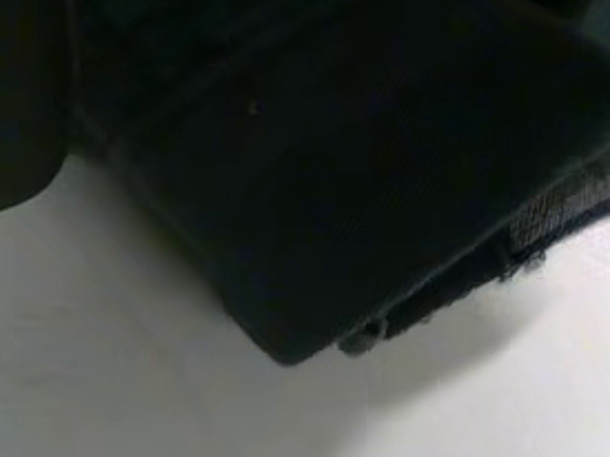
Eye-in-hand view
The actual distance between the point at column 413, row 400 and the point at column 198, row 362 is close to 4.1 centimetres.
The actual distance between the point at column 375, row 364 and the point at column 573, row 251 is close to 7.8 centimetres.
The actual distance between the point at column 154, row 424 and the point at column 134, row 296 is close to 2.1 centimetres.
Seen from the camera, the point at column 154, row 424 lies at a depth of 12.8 centimetres.
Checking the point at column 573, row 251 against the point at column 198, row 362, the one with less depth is the point at column 198, row 362.
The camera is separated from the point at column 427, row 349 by 16.5 centimetres.
